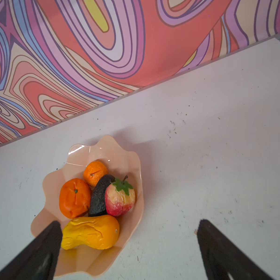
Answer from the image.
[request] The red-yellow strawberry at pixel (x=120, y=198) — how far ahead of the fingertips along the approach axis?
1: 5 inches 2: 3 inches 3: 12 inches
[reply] 1
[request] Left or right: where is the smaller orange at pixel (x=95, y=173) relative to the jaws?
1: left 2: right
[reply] 1
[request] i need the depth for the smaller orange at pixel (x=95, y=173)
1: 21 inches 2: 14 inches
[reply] 2
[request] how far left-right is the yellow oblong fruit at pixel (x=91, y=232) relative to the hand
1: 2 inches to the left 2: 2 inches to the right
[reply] 1
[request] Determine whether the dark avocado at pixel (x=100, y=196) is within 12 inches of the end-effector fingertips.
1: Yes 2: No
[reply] 1
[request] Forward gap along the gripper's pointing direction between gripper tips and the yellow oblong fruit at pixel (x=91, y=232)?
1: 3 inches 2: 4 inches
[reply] 2
